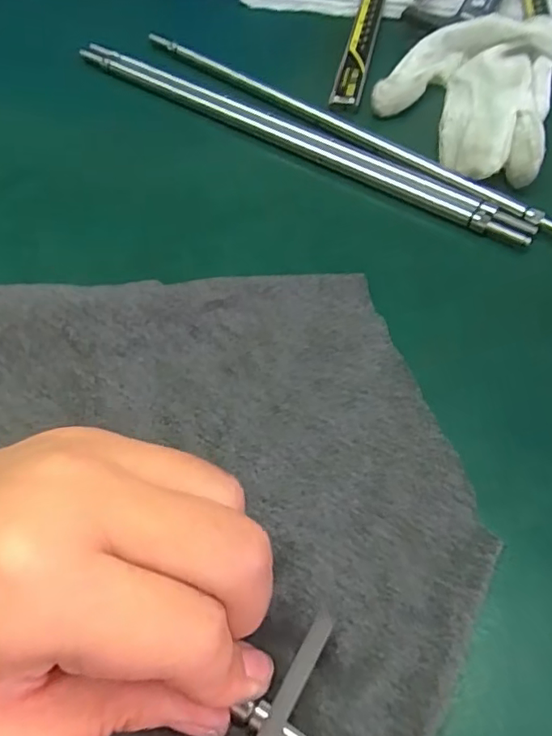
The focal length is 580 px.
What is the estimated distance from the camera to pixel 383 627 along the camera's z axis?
16.3 cm

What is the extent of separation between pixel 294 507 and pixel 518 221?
0.164 m

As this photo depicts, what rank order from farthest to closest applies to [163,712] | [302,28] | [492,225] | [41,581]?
[302,28] → [492,225] → [163,712] → [41,581]

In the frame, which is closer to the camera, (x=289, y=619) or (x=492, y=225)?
(x=289, y=619)

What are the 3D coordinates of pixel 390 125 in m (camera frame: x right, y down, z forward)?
(0.063, -0.133, 0.310)

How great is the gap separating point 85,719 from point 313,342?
0.454 feet

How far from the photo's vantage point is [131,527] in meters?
0.123

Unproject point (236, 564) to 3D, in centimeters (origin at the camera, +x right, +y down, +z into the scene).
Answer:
(-0.9, 4.3, 12.7)

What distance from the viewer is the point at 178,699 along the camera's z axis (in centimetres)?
13.8

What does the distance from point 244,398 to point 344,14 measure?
300 millimetres

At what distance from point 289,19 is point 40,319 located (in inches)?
11.67

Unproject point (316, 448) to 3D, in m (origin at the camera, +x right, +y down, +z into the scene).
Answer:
(0.014, 0.027, 0.193)

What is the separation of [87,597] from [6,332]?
0.133 meters

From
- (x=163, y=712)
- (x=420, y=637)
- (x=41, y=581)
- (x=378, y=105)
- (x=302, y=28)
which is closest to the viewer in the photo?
(x=41, y=581)

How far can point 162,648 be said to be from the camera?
0.118 m

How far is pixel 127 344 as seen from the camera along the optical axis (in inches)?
8.28

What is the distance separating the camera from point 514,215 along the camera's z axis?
25.2 cm

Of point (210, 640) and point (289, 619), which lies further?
point (289, 619)

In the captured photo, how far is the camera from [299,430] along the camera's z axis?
19.6 cm

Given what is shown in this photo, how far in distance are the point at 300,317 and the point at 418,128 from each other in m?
0.162

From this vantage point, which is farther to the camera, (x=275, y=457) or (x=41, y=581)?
(x=275, y=457)

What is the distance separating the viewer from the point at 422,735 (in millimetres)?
142

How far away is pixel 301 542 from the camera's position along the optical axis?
0.176m
